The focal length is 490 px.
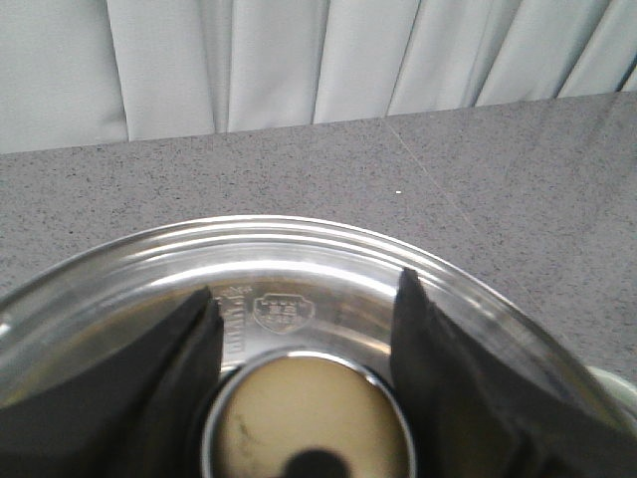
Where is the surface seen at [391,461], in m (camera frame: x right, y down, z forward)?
(0.013, 0.045, 0.091)

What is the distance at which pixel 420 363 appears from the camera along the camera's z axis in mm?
105

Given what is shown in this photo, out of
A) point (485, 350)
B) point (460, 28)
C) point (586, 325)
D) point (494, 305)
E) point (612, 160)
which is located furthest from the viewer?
point (612, 160)

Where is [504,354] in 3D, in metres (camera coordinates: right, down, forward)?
(0.071, 0.052, 0.188)

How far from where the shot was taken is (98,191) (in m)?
0.410

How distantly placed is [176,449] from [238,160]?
1.288 feet

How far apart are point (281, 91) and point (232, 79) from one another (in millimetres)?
56

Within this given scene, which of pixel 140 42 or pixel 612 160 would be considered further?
pixel 612 160

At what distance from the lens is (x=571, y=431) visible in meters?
0.068

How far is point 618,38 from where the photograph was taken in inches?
24.34

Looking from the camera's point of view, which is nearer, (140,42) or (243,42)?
(140,42)

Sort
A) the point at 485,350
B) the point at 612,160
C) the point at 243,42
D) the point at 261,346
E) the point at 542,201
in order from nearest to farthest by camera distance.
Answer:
the point at 485,350 → the point at 261,346 → the point at 243,42 → the point at 542,201 → the point at 612,160

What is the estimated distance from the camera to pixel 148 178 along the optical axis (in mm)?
430

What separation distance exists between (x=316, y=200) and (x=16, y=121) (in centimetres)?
26.0

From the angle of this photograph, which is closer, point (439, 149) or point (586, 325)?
point (586, 325)

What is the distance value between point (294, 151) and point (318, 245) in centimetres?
29.6

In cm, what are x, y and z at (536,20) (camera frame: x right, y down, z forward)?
(24.2, -21.9, 54.9)

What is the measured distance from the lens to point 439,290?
0.659ft

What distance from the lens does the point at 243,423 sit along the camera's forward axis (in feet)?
0.304

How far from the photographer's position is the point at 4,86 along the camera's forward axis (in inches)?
15.25

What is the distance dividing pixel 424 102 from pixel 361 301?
42.3cm

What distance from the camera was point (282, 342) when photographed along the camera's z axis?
21.0cm

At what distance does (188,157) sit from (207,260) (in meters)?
0.288
